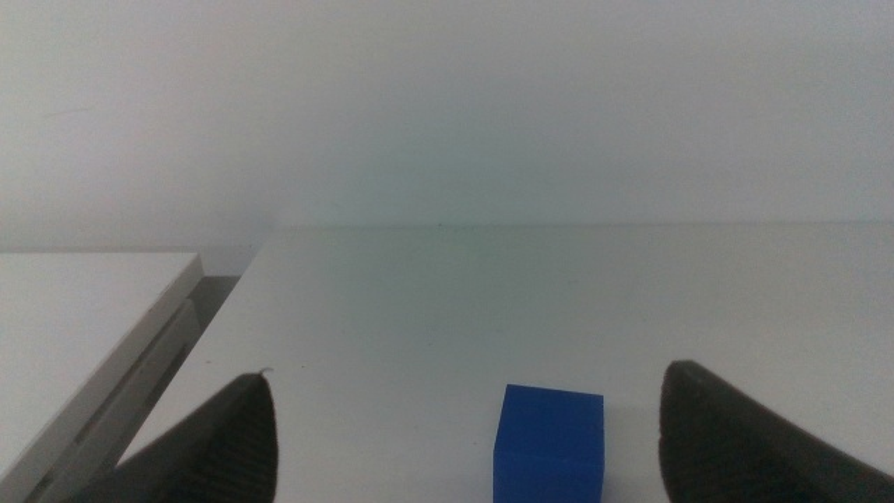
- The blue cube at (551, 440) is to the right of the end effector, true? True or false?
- true
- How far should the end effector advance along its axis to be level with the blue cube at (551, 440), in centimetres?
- About 14.4 centimetres.
